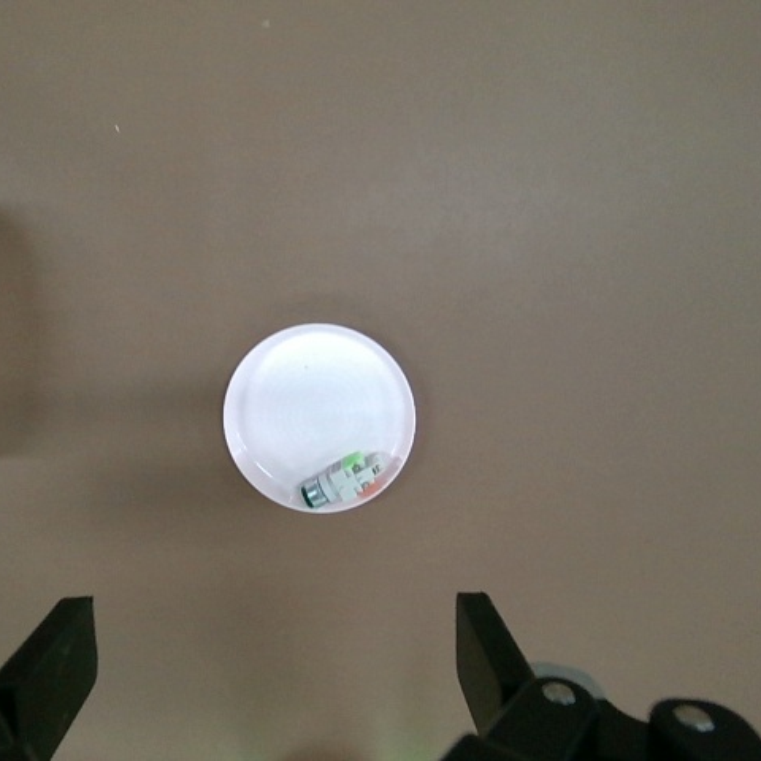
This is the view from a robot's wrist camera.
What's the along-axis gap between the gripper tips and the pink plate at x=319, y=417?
0.439 m
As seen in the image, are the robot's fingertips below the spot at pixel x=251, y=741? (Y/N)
N
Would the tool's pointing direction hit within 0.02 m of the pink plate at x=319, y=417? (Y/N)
N
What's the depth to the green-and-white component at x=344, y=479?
0.577 m
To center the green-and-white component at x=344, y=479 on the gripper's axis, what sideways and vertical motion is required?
Right by 0.042 m, then down by 0.078 m
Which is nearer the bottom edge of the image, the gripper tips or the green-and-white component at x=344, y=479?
The gripper tips
